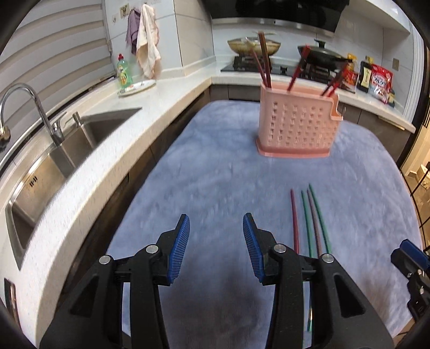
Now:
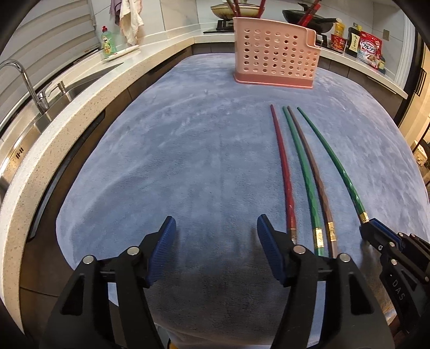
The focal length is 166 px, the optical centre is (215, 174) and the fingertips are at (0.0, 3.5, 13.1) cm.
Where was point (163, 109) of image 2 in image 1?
[190, 187]
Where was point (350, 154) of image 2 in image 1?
[353, 235]
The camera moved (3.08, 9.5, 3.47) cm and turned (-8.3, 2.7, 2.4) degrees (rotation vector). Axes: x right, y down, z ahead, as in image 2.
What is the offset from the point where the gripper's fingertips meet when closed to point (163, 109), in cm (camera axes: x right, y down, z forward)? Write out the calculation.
Match in image 1: (190, 187)
Lens distortion: too large to triangulate
Depth ≈ 25.8 cm
Right of the camera ≈ -8.9 cm
Down from the camera ≈ -11.1 cm
Offset = (right, down, depth) − fingertips = (-8.9, -11.1, 25.8) − (0.0, 3.5, 13.1) = (-8.9, -14.6, 12.7) cm
If I closed now, would that point be between the fingertips? no
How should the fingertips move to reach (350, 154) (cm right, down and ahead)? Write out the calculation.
Match in image 1: (353, 235)
Lens distortion: too large to triangulate
Depth ≈ 18.4 cm
Right of the camera ≈ 20.0 cm
Down from the camera ≈ -2.9 cm
Offset = (right, down, depth) − fingertips = (20.0, -2.9, 18.4) − (0.0, 3.5, 13.1) = (20.0, -6.4, 5.3) cm
If I closed now, would that point be between the fingertips? no
